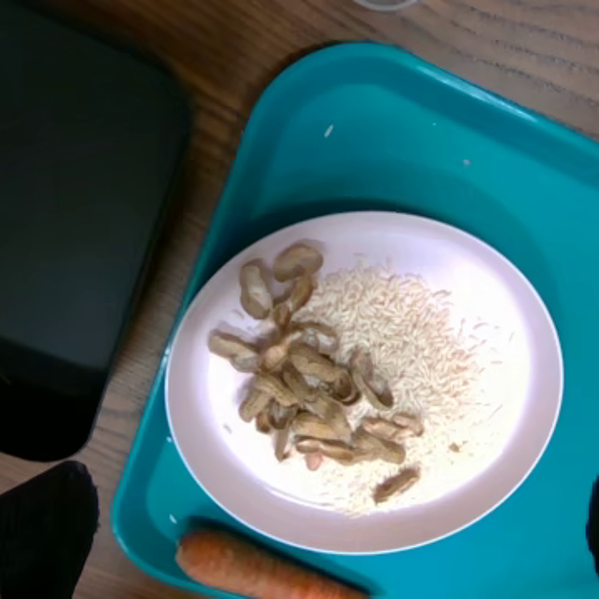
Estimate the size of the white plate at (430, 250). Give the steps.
Physical span ≈ 18.3 cm
Opposite edges: (167, 383), (561, 383)
Apparent span = 561 - 167 = 394 px
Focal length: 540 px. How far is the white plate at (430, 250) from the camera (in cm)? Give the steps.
Distance from the camera = focal length × physical span / apparent span = 540 × 18.3 / 394 = 25.1 cm
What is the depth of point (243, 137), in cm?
21.2
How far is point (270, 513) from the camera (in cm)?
28.6
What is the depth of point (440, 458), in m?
0.284
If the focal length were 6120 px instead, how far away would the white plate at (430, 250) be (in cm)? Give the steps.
Distance from the camera = focal length × physical span / apparent span = 6120 × 18.3 / 394 = 284.3 cm
